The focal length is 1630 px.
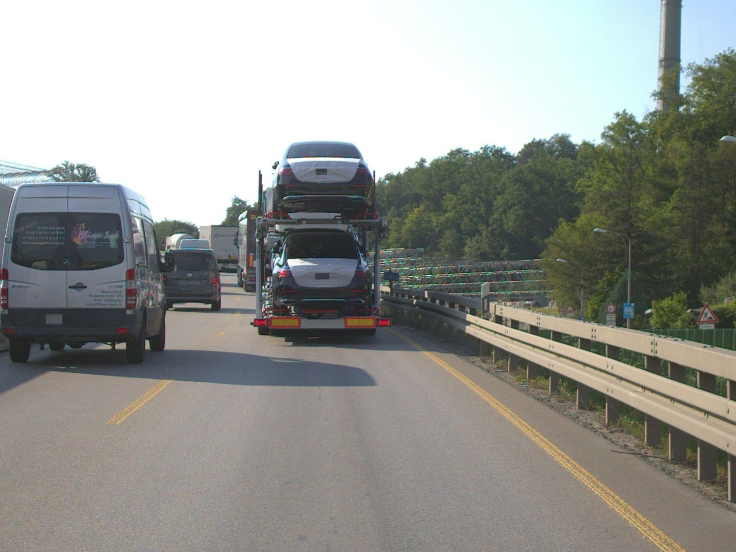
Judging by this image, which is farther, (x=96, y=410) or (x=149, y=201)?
(x=149, y=201)

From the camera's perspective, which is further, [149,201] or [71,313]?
[149,201]

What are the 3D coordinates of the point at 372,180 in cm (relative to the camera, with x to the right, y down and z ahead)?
(7, -171, 2923)

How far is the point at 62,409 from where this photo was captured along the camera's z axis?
16.2 m

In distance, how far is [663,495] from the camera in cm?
1059

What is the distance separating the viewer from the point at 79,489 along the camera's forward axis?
10713 mm

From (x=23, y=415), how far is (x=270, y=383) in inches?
190

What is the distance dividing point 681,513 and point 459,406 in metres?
7.15

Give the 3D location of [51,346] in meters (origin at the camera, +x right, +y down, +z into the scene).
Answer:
(-4.60, 1.02, 23.60)

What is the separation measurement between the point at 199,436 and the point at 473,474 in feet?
10.5

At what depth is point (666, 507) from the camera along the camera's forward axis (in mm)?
10118

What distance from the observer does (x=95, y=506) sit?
10030 mm

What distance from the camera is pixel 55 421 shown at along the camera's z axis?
15.1 meters

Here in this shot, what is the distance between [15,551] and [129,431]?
573 centimetres

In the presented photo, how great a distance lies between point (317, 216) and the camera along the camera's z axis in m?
36.3

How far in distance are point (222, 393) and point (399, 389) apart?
2167mm

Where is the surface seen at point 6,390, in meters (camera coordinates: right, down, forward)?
(-4.14, 1.30, 18.57)

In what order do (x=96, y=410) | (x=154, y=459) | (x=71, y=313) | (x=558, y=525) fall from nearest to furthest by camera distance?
(x=558, y=525) < (x=154, y=459) < (x=96, y=410) < (x=71, y=313)

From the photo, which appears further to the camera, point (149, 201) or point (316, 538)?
point (149, 201)

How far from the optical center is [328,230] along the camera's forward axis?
108 feet

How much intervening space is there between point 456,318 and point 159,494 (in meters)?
21.2

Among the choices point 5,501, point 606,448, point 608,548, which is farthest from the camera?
point 606,448

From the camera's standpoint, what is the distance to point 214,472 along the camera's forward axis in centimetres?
1158
